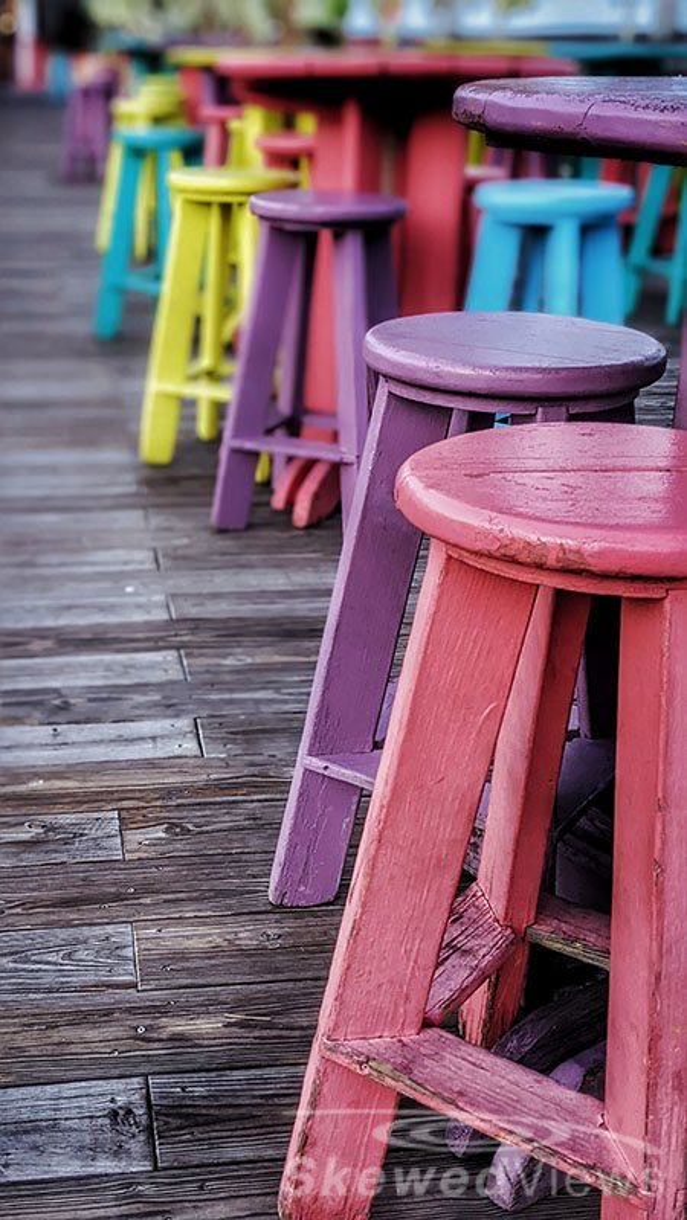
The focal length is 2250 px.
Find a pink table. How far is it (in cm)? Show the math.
Position in the image: (379, 153)
Endpoints: (328, 510), (383, 52)
Span in pixels = √((383 - 328)² + (510 - 52)²) = 461 px
Actual span ≈ 99.9 cm
Depth = focal length × actual span / span in pixels = 2250 × 99.9 / 461 = 487.6 cm
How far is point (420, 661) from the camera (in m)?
2.382
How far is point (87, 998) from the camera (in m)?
2.938
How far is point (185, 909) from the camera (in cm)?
313.7
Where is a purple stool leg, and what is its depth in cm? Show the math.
Position in the image: (351, 659)
Endpoints: (301, 902), (406, 403)
Span in pixels = √((406 - 301)² + (902 - 403)²) = 510 px
Actual span ≈ 69.4 cm
Depth = focal length × actual span / span in pixels = 2250 × 69.4 / 510 = 306.2 cm
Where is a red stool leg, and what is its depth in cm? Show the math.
Position in the image: (525, 798)
Endpoints: (484, 1045), (557, 592)
Span in pixels = √((557 - 484)² + (1045 - 592)²) = 459 px
Actual span ≈ 54.2 cm
Depth = focal length × actual span / span in pixels = 2250 × 54.2 / 459 = 265.7 cm
